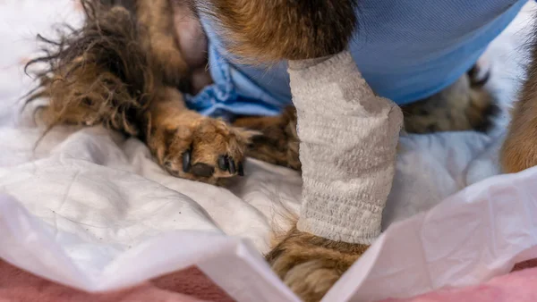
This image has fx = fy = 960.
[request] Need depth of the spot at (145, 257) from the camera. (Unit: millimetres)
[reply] Approximately 433 mm.
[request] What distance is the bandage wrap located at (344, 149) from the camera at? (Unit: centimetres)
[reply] The camera is 48.4 cm from the bandage wrap located at (344, 149).
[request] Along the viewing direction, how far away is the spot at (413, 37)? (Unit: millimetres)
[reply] It's roughly 554 mm from the lens.
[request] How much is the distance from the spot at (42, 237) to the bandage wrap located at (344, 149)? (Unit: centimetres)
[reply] Approximately 15.3 cm.
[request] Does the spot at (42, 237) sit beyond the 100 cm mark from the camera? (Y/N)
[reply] N
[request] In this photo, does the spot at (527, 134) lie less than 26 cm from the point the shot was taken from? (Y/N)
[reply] N
